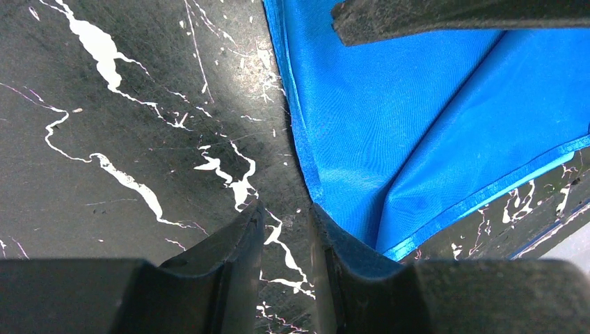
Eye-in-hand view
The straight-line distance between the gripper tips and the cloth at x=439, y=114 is 0.127m.
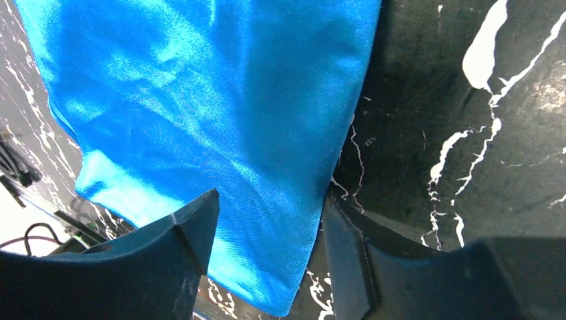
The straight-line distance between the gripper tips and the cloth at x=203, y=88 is 0.067m.
